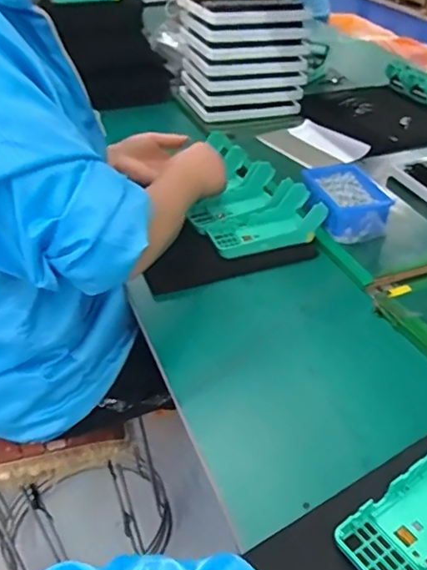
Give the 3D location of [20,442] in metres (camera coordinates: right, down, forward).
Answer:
(-0.267, 0.225, 0.774)

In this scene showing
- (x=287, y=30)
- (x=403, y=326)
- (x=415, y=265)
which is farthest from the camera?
(x=287, y=30)

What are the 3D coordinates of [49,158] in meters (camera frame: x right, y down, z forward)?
(-0.150, -0.114, 0.550)

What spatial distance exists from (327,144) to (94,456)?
30.16 inches

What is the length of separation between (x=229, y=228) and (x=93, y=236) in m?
0.312

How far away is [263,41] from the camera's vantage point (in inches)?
45.39

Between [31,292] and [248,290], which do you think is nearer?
[31,292]

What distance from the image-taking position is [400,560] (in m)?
0.406

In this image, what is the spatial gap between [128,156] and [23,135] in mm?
351

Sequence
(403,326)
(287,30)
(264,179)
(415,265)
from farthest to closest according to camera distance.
(287,30), (264,179), (415,265), (403,326)

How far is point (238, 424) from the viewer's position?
0.852m

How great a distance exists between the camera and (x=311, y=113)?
1.241 meters

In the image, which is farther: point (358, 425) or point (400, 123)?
point (400, 123)

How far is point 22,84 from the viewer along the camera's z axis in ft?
1.788

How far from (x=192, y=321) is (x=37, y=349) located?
0.208 m

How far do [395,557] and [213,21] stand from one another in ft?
3.318

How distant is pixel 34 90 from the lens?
546 millimetres

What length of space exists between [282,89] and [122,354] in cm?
74.6

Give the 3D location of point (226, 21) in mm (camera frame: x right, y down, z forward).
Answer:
(33, -492, 1102)

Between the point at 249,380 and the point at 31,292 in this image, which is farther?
the point at 249,380

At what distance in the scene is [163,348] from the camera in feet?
2.597

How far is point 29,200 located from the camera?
1.810ft

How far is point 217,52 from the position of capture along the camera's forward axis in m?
1.145
